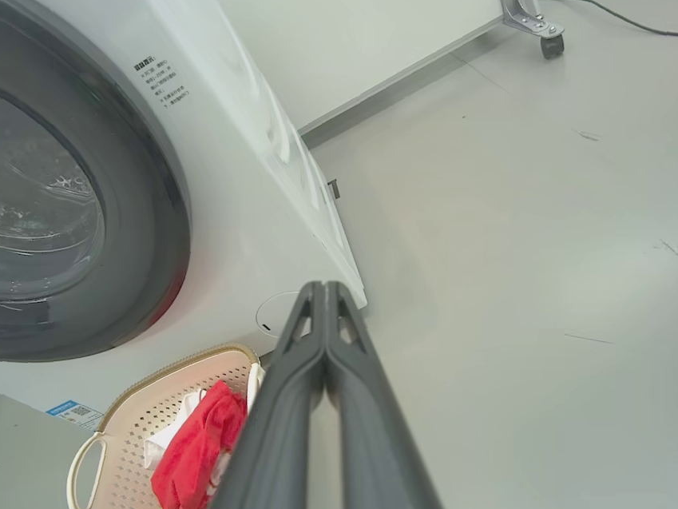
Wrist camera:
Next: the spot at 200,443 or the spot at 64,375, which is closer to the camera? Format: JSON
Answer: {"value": "spot at 200,443"}
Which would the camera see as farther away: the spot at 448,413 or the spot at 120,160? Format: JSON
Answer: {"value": "spot at 448,413"}
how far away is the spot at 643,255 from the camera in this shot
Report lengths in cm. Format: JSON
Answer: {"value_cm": 50.7}
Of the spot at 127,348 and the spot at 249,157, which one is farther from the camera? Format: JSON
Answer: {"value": "spot at 127,348"}
